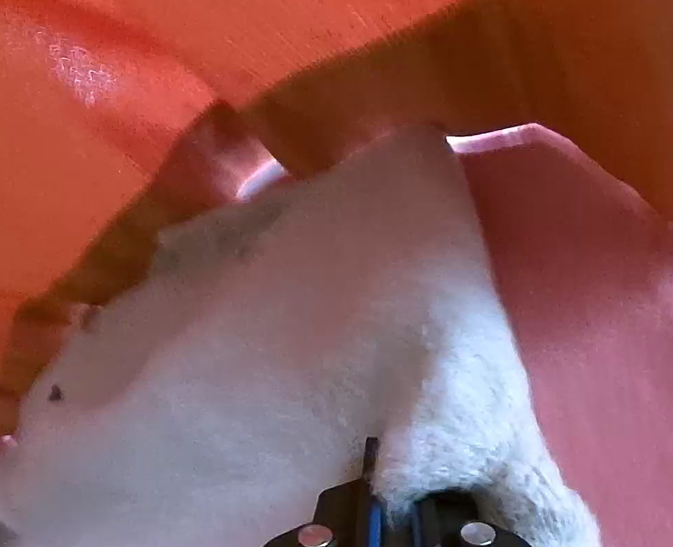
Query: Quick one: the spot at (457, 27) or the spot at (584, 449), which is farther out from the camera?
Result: the spot at (457, 27)
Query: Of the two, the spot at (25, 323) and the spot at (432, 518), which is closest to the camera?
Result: the spot at (432, 518)
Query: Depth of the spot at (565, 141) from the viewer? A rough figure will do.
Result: 0.20 m
